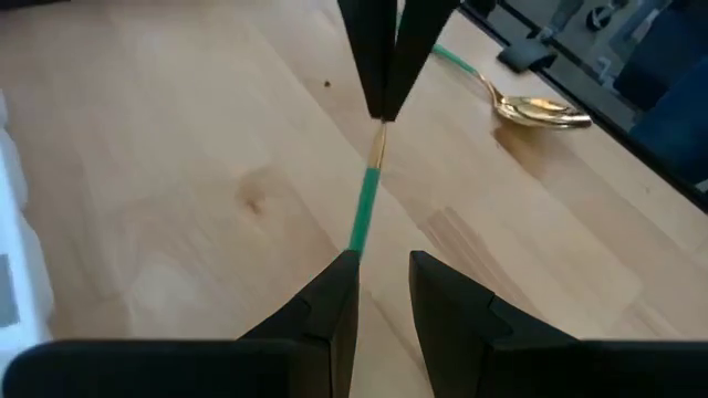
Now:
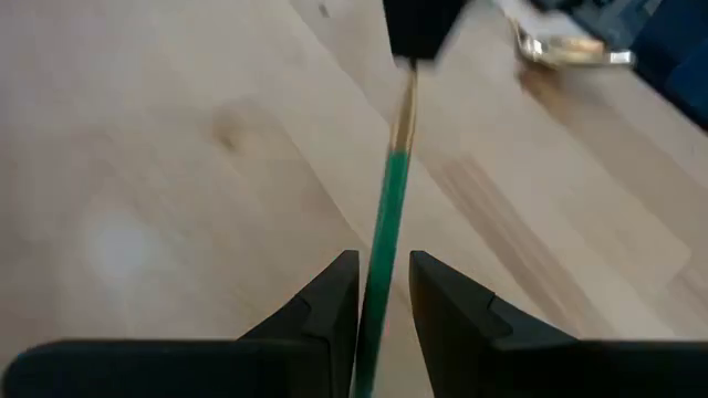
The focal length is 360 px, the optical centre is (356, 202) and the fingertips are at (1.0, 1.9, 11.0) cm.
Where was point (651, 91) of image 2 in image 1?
[617, 142]
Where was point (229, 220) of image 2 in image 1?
[254, 269]
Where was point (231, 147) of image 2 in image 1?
[255, 208]
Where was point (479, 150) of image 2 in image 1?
[457, 201]
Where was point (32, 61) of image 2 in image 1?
[98, 143]
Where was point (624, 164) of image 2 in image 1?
[589, 209]
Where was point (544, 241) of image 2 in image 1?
[513, 277]
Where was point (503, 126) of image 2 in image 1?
[480, 179]
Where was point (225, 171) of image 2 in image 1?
[250, 229]
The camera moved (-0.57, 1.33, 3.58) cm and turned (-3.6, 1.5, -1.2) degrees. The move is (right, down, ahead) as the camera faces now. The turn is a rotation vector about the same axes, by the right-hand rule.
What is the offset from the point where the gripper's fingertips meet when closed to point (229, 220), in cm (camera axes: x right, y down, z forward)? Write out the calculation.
Same point in image 1: (254, 269)
Lens distortion: small
Corrected for the turn = (254, 269) rotated by (3.6, -1.5, 1.2) degrees = (244, 244)
Disparity in y = 244 - 220 = 24 px
Pixels from centre = 244 - 202 = 42 px
Depth = (focal length * move down - pixels from centre * move ahead) / disparity = (360 * 1.33 - 42 * 3.58) / 24 = (478.8 - 150.36) / 24 = 328.44 / 24 = 13.7 cm
Right of the camera = (x - centre x) * depth / focal length = (229 - 356) * 13.7 / 360 = -4.8 cm
Down from the camera = (y - centre y) * depth / focal length = (220 - 202) * 13.7 / 360 = 0.7 cm
From the fingertips = (right, down, depth) - fingertips = (-4.8, 0.7, 13.7) - (1.0, 1.9, 11.0) = (-5.8, -1.2, 2.7) cm
Between the fingers? no
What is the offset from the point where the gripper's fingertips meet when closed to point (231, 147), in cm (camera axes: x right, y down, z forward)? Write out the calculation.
Same point in image 1: (255, 208)
Lens distortion: small
Corrected for the turn = (255, 208) rotated by (3.6, -1.5, 1.2) degrees = (245, 183)
Disparity in y = 183 - 147 = 36 px
Pixels from centre = 183 - 202 = -19 px
Depth = (focal length * move down - pixels from centre * move ahead) / disparity = (360 * 1.33 - (-19) * 3.58) / 36 = (478.8 - (-68.02)) / 36 = 546.82 / 36 = 15.2 cm
Right of the camera = (x - centre x) * depth / focal length = (231 - 356) * 15.2 / 360 = -5.3 cm
Down from the camera = (y - centre y) * depth / focal length = (147 - 202) * 15.2 / 360 = -2.3 cm
From the fingertips = (right, down, depth) - fingertips = (-5.3, -2.3, 15.2) - (1.0, 1.9, 11.0) = (-6.3, -4.2, 4.2) cm
Between the fingers? no
